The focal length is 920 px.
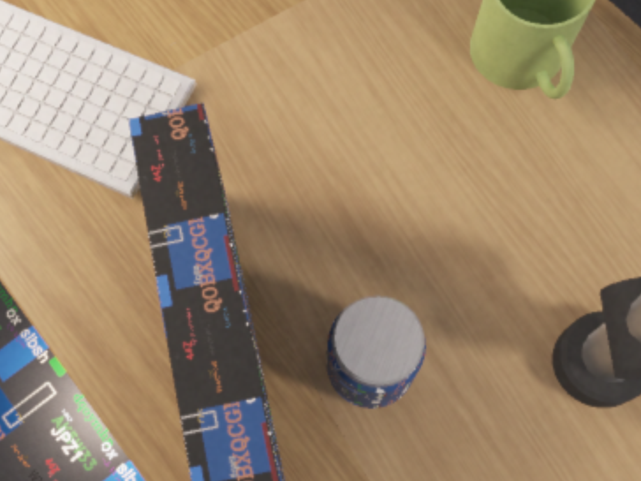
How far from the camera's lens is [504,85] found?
87.8 centimetres

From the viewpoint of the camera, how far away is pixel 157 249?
635mm

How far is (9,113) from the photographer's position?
0.853 m

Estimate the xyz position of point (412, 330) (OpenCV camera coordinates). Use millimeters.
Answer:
(68, 68, 698)

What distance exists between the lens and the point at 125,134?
0.846 m

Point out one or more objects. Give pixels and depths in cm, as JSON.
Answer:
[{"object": "jar", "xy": [374, 351], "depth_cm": 69.2}, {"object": "keyboard", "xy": [29, 81], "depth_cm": 86.4}, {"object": "box", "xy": [206, 318], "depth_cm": 62.0}]

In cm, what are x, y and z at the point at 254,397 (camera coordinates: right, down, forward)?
(-4.4, 10.4, 60.3)

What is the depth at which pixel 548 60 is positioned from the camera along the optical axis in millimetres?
836

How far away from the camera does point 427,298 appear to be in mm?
815

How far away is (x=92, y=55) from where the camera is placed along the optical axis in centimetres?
87.6

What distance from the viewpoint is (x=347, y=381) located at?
2.309 ft
